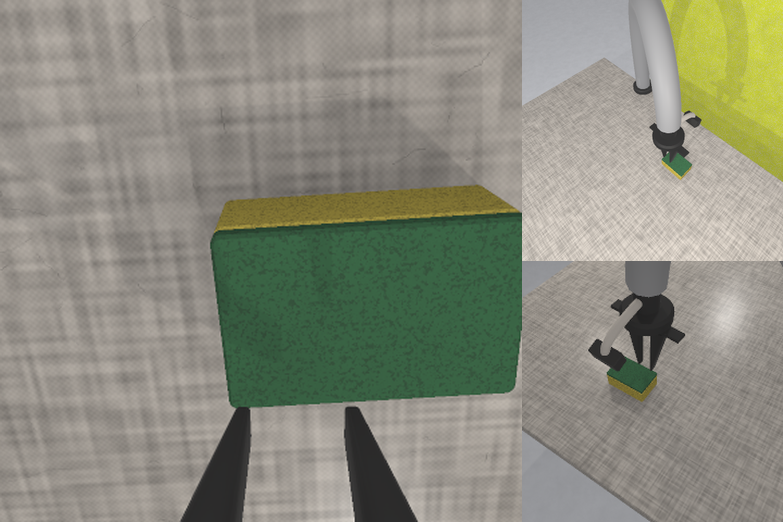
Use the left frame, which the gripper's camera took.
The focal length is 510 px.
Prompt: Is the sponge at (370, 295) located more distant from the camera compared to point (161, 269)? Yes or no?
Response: no

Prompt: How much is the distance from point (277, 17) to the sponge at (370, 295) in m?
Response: roughly 0.084m

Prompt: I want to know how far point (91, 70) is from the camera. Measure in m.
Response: roughly 0.152m

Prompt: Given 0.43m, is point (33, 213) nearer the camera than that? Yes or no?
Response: yes

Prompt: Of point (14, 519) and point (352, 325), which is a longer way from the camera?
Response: point (14, 519)

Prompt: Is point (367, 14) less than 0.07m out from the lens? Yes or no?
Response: no

